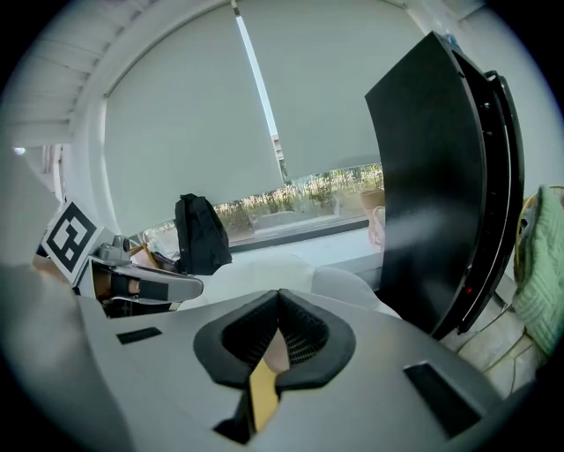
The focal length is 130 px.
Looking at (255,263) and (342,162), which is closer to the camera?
(255,263)

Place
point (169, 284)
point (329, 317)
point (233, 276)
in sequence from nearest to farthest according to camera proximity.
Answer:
point (329, 317) < point (169, 284) < point (233, 276)

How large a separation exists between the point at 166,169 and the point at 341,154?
1.051 meters

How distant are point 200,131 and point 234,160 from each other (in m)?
0.291

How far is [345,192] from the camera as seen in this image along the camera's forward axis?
80.0 cm

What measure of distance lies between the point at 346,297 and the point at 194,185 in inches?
36.22

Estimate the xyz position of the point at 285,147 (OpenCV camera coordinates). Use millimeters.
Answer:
(16, -356, 592)

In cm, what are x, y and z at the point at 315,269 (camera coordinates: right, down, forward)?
(11.7, 17.0, 44.5)

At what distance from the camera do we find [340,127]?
532mm

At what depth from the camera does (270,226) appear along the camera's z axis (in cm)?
88.2

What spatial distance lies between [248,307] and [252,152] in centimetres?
70.2

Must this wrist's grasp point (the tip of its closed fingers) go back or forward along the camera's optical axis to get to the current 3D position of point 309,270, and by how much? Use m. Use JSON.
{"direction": "forward", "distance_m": 0.336}

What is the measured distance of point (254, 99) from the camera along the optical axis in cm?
53.3

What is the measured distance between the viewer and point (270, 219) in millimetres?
869

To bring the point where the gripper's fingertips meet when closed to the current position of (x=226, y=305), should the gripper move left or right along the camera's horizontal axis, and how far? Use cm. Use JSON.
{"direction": "left", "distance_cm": 3.0}

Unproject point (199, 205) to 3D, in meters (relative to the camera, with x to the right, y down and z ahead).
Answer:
(-0.454, -0.090, 0.660)

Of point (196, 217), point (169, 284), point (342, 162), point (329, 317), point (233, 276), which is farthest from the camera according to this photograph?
point (196, 217)

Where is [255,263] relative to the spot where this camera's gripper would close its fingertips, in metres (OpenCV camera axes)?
(-0.093, 0.104, 0.370)

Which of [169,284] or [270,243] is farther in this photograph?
[270,243]

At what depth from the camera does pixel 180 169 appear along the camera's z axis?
0.677 m

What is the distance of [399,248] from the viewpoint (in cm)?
37.8

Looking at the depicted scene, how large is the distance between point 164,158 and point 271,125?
0.735 m

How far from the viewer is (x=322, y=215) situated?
815mm

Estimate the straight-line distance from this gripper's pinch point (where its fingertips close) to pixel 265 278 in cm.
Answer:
38.2

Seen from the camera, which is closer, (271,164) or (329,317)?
(329,317)

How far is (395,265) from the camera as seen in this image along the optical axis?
410mm

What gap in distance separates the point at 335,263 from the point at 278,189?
1.568 feet
